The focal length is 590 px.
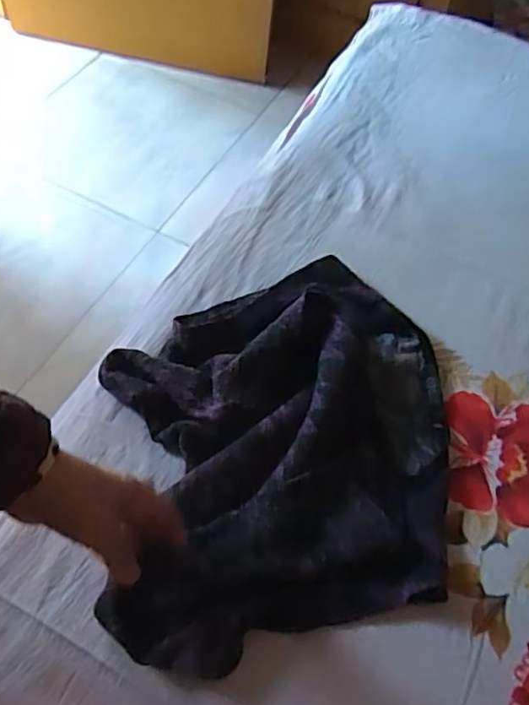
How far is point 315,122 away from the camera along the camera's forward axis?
30.99 inches

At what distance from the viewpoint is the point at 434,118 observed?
79.4 centimetres

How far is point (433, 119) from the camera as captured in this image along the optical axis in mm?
795

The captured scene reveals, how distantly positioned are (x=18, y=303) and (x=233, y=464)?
2.854 feet

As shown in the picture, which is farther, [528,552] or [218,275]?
[218,275]

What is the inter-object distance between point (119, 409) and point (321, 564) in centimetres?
23.1

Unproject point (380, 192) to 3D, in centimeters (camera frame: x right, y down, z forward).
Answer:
(13.5, -18.5, 70.9)

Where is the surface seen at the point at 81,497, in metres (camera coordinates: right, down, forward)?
(-0.116, 0.092, 0.368)

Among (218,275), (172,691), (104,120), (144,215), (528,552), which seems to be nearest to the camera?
(172,691)

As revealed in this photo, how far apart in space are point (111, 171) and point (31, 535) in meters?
1.195

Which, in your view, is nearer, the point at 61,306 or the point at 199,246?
the point at 199,246

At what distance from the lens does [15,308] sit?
47.04 inches

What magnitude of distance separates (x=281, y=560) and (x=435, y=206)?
455 millimetres

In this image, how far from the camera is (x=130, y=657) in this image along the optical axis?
431 mm

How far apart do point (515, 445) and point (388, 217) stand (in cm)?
29.7

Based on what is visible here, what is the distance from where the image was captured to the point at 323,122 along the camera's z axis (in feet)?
2.568

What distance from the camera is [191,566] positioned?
0.450 metres

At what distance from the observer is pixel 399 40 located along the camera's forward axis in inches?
35.11

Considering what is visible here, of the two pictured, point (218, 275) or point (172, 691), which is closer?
point (172, 691)

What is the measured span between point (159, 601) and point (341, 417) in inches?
8.24

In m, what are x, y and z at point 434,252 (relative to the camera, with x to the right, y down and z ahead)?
(0.187, -0.110, 0.670)

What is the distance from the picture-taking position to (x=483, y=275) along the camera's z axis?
0.654m

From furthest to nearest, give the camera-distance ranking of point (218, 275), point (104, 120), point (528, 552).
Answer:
point (104, 120)
point (218, 275)
point (528, 552)
